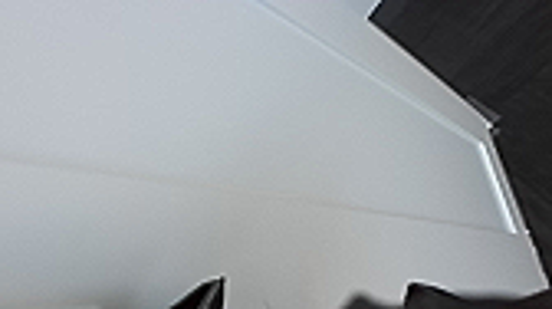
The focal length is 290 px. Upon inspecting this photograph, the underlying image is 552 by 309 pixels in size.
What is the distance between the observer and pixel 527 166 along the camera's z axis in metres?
0.684

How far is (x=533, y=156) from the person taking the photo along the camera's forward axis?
0.680 meters

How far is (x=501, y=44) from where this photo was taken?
0.781 m

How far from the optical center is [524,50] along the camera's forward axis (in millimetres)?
738

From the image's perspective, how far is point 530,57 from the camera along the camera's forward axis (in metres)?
0.724

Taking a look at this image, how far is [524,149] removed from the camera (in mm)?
696

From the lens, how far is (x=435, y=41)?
92.5 cm

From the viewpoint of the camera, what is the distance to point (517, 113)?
2.361 feet
